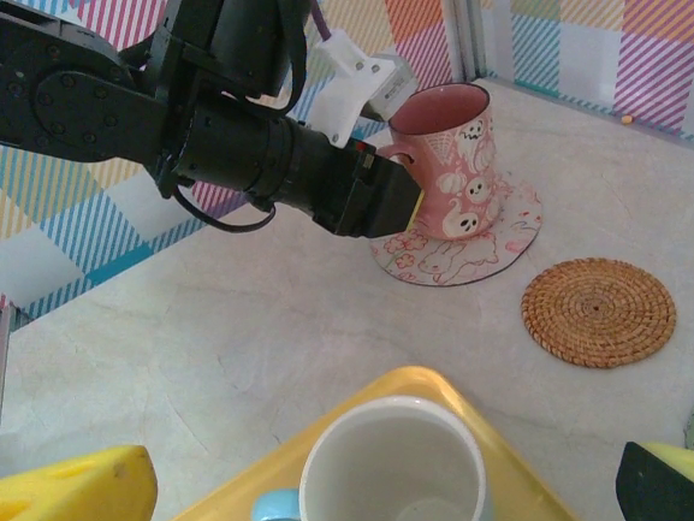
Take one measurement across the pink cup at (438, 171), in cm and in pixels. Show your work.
Real span ~ 13.7 cm
Endpoints: (431, 88), (445, 239)
Span in the image = sqrt((445 - 431)**2 + (239 - 88)**2) = 152 px
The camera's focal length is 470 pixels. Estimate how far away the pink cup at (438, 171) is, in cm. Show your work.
Distance from the camera = focal length * real span / span in the image = 470 * 13.7 / 152 = 42.4 cm
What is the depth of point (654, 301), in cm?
35.0
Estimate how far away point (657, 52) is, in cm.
48.2
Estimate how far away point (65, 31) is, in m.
0.230
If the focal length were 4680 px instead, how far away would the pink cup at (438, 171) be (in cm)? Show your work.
Distance from the camera = focal length * real span / span in the image = 4680 * 13.7 / 152 = 421.8 cm
